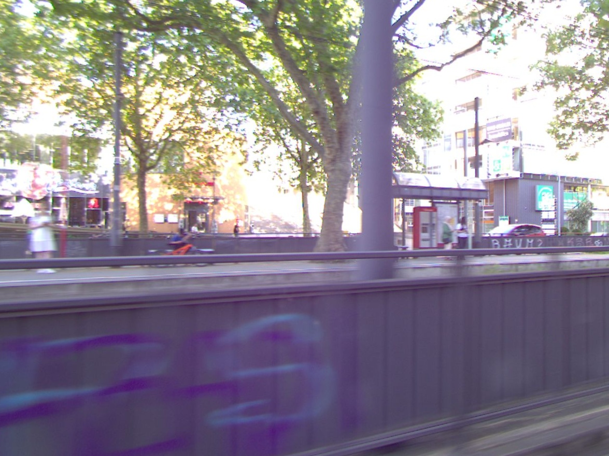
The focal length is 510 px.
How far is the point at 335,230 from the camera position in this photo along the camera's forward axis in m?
17.0

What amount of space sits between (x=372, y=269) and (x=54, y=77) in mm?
28752

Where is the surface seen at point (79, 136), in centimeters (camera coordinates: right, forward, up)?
(-1166, 2844, 464)

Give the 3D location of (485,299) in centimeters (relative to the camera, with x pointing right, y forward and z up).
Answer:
(350, 953, -134)

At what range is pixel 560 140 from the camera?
29.1 metres

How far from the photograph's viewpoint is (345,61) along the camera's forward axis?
7.79ft

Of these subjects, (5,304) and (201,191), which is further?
(201,191)

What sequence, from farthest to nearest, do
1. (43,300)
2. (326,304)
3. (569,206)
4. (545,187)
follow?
(545,187)
(569,206)
(43,300)
(326,304)

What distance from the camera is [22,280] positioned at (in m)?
10.7

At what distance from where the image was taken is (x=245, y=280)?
12.1 metres

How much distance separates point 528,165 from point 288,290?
4760 cm

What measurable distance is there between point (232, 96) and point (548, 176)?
39.8 metres

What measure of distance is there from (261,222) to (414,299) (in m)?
56.6

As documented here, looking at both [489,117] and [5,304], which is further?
[489,117]

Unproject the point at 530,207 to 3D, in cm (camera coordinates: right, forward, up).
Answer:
(2445, 5253, 215)

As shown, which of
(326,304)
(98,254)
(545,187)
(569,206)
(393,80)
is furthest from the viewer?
(545,187)

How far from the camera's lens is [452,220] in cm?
2070

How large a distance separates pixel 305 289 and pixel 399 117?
31.2 ft

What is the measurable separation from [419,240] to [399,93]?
57.3ft

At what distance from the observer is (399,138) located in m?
2.52

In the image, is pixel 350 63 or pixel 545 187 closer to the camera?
pixel 350 63

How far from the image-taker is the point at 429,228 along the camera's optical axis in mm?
19552

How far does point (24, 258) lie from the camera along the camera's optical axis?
48.9ft
